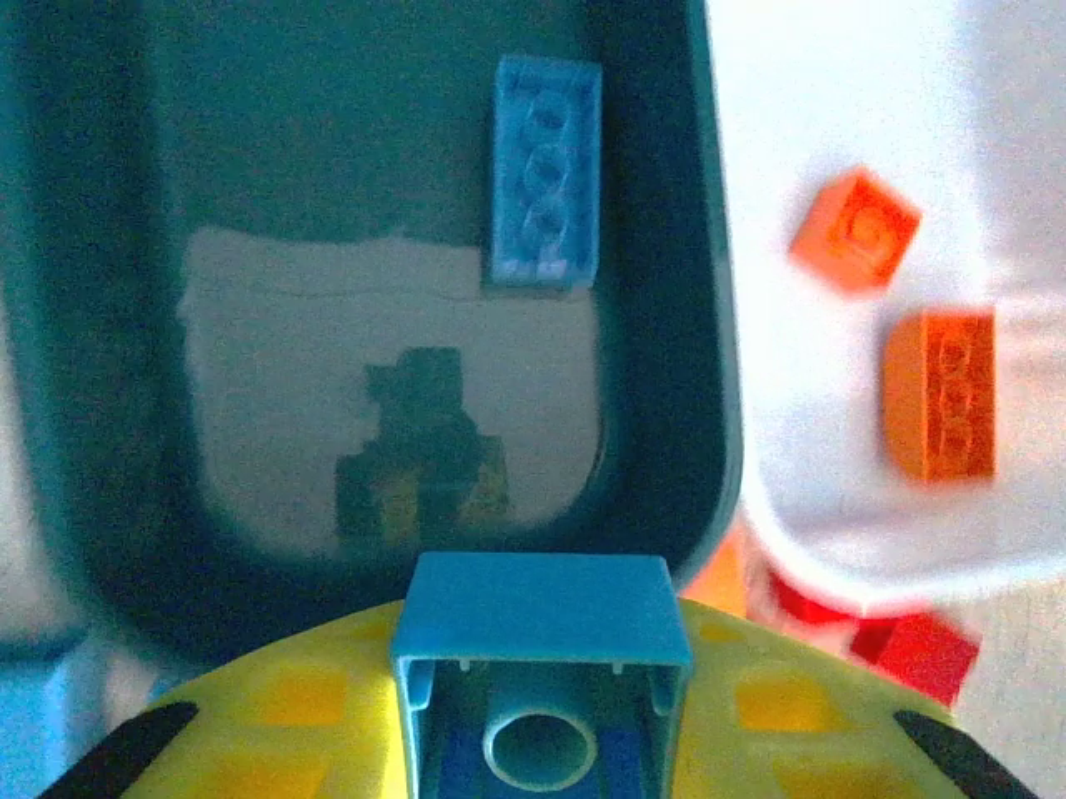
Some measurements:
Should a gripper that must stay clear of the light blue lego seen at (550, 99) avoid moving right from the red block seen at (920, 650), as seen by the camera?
no
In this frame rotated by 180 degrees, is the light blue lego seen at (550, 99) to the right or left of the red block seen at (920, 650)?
right
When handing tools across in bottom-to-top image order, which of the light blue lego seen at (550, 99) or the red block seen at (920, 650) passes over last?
the light blue lego
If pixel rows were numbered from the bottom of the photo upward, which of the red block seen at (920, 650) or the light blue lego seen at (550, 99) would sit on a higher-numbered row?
the light blue lego
